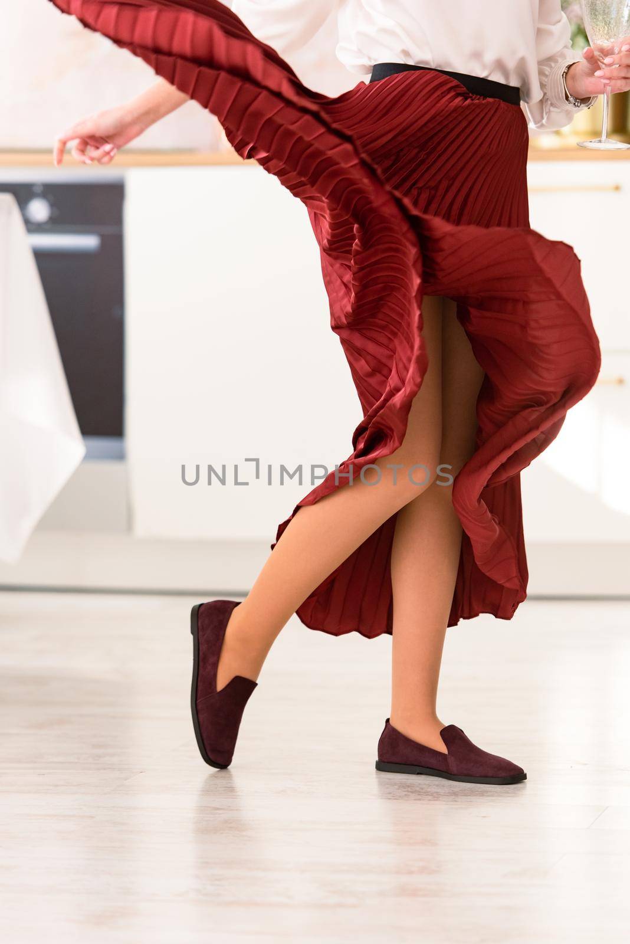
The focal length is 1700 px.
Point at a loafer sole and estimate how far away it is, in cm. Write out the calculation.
Pixel: (194, 688)
Edge pixels: (192, 607), (209, 766)
Span in pixels = √((209 − 192)² + (766 − 607)²) = 160 px
Physical span ≈ 23.6 cm
Distance = focal length × physical span / span in pixels = 1700 × 23.6 / 160 = 250.8 cm
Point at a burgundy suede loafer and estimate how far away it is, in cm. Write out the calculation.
Pixel: (204, 687)
Edge pixels: (209, 603), (220, 767)
Span in pixels = √((220 − 209)² + (767 − 603)²) = 164 px
Physical span ≈ 24.2 cm
Distance = focal length × physical span / span in pixels = 1700 × 24.2 / 164 = 250.9 cm
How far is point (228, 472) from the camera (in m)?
3.84
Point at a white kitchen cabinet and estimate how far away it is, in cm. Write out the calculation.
Pixel: (227, 354)
Edge pixels: (216, 167), (236, 538)
Span in pixels = √((236 − 216)² + (538 − 167)²) = 372 px
Physical span ≈ 83.1 cm
Distance = focal length × physical span / span in pixels = 1700 × 83.1 / 372 = 379.8 cm
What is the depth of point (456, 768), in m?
2.45
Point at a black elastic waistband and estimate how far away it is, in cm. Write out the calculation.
Pixel: (460, 78)
Edge pixels: (373, 66), (519, 94)
Span in pixels = √((519 − 373)² + (94 − 66)²) = 149 px
Physical span ≈ 20.6 cm
Distance = focal length × physical span / span in pixels = 1700 × 20.6 / 149 = 235.0 cm
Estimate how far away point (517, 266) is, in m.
2.21
